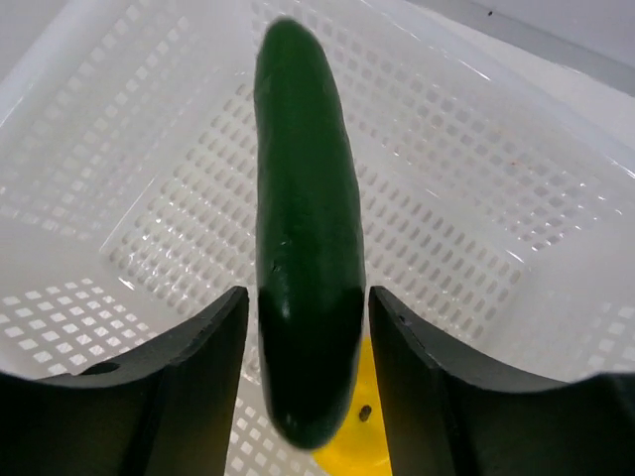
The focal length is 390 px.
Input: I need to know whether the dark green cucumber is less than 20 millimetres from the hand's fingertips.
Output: No.
